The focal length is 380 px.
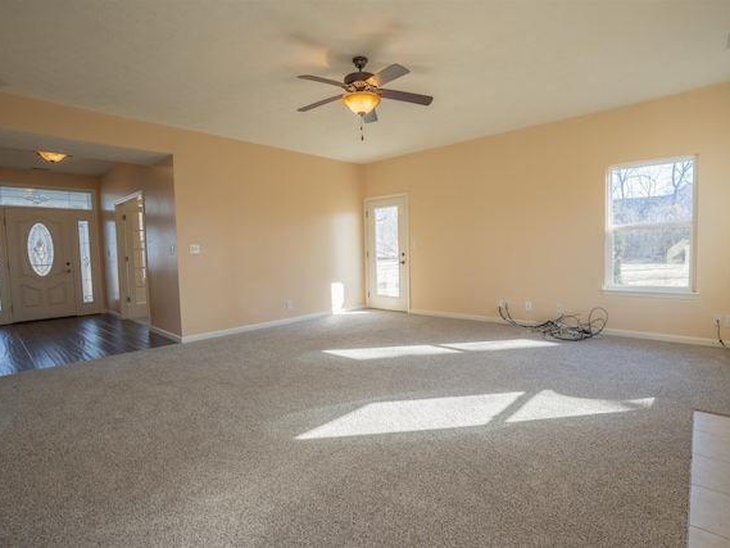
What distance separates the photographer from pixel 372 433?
7.77 ft

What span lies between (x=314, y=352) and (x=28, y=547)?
2.88 m

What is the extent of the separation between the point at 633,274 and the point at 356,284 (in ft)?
14.0

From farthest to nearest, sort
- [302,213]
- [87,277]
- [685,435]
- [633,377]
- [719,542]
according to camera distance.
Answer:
[87,277] > [302,213] > [633,377] > [685,435] > [719,542]

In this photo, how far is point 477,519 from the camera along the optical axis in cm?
159

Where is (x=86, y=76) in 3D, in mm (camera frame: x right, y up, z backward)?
(-2434, 1730, -3403)

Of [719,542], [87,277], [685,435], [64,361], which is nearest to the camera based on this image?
[719,542]

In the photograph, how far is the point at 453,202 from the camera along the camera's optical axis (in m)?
5.94

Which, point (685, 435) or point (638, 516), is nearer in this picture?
point (638, 516)

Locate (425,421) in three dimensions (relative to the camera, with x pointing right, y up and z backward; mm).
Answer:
(396, -965, -2501)

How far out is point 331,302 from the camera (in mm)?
6712

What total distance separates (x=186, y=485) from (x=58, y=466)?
0.82 m

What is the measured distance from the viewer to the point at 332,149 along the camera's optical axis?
6030mm

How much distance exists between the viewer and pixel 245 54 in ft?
10.1

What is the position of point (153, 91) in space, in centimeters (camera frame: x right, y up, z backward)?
(-205, 176, -375)

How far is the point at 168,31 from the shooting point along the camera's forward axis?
277 cm

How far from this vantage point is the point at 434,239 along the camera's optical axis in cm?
622

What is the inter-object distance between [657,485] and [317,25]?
337 cm

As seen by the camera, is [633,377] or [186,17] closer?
[186,17]

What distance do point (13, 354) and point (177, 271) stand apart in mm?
1981

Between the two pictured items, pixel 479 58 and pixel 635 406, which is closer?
pixel 635 406

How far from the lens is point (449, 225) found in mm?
6014

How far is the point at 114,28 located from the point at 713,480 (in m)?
4.47
